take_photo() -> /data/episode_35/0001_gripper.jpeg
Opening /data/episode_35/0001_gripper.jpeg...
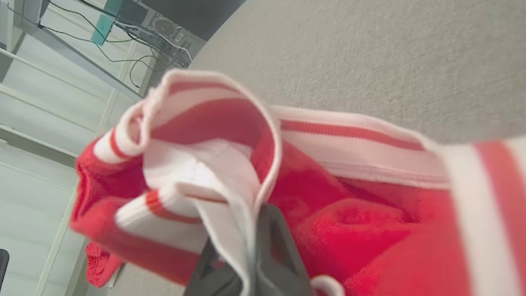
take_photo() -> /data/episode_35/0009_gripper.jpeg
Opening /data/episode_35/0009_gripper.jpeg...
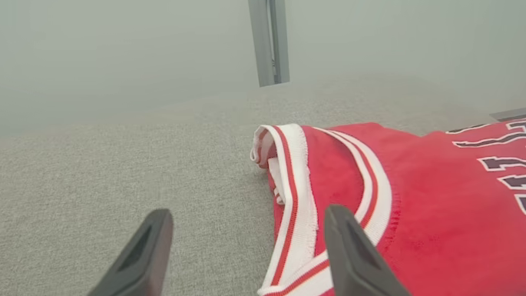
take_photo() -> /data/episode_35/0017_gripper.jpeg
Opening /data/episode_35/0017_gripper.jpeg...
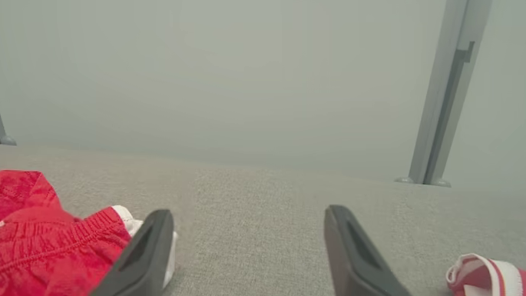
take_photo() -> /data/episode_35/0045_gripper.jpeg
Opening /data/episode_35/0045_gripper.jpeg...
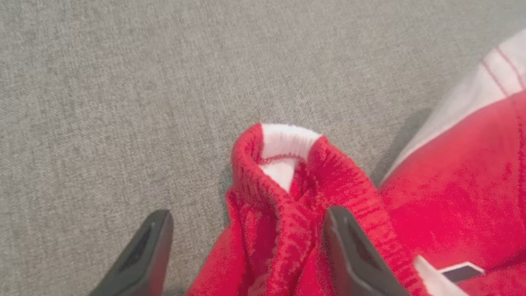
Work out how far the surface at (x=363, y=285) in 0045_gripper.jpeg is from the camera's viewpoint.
7.8 cm
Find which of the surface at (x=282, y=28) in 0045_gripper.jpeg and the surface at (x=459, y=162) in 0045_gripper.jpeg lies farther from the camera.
The surface at (x=282, y=28) in 0045_gripper.jpeg
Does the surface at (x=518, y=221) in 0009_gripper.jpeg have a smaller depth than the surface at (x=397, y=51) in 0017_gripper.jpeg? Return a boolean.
True
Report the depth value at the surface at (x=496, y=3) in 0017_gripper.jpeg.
64.9 cm
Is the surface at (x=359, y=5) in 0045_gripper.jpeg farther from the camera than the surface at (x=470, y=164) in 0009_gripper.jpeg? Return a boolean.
False
